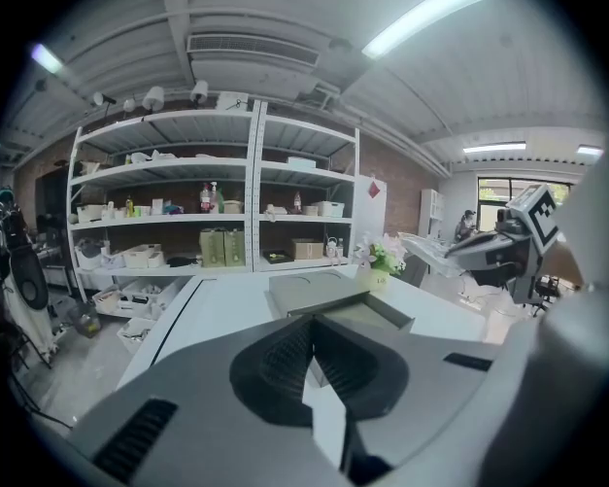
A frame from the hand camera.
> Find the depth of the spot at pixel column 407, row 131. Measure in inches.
84.7
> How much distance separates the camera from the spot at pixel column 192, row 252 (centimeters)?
145.1
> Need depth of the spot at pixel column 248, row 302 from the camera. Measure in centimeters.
38.1
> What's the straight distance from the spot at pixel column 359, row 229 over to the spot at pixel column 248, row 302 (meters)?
1.479
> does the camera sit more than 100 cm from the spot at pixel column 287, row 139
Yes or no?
Yes
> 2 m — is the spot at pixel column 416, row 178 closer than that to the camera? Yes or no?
No
